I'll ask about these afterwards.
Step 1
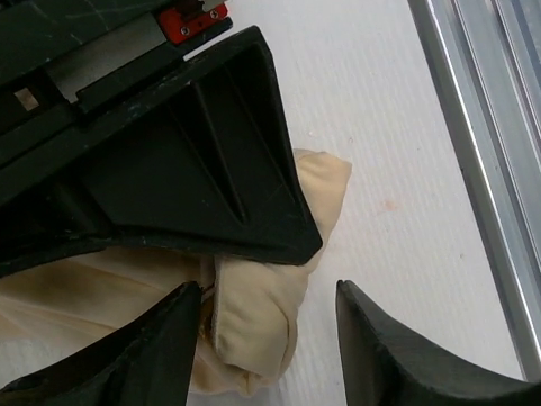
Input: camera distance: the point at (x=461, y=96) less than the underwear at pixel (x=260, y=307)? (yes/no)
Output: No
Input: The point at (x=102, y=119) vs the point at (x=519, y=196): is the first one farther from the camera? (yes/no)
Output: No
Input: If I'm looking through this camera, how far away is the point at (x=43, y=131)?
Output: 3.3 inches.
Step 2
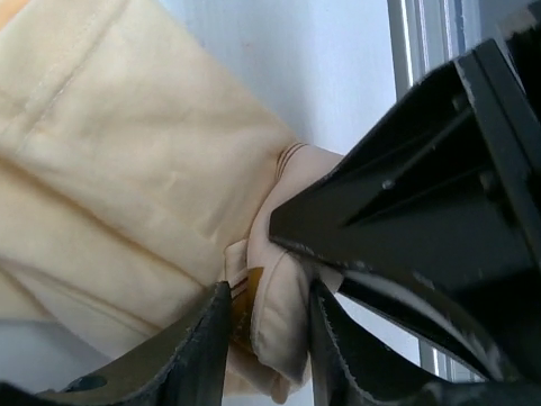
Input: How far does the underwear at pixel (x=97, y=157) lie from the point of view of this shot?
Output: Around 5.3 inches.
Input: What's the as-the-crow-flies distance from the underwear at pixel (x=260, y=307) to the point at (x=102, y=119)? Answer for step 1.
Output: Close to 3.0 inches.
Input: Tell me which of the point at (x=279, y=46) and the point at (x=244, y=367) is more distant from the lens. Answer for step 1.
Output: It would be the point at (x=279, y=46).
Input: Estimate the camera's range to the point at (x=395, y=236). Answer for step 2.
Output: Approximately 4.2 inches.
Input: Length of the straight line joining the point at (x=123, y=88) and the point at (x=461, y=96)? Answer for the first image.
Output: About 7.5 inches apart.
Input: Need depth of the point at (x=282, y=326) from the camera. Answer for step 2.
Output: Approximately 5.3 inches.
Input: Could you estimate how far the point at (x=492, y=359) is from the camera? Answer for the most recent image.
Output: Roughly 3.1 inches from the viewpoint.
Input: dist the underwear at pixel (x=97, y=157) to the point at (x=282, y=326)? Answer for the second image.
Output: Just about 3.0 inches.
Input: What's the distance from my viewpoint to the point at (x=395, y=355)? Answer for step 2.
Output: I'd estimate 3.3 inches.
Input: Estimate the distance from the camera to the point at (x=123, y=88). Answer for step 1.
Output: Maybe 3.8 inches.
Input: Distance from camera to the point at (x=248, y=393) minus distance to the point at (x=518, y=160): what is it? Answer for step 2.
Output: That's about 3.0 inches.
